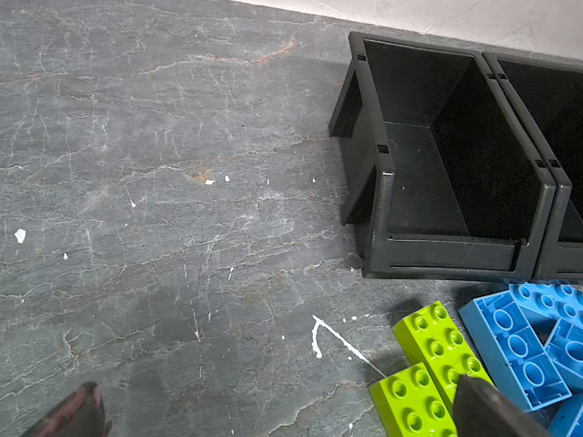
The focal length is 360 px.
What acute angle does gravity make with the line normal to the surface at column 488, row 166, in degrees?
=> 89 deg.
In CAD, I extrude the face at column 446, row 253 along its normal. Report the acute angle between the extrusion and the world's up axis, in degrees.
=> 54 deg.
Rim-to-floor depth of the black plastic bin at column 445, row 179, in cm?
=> 7.6 cm.
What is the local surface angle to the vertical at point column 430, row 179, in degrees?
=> 87 deg.
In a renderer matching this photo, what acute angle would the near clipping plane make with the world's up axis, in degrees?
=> 55 deg.
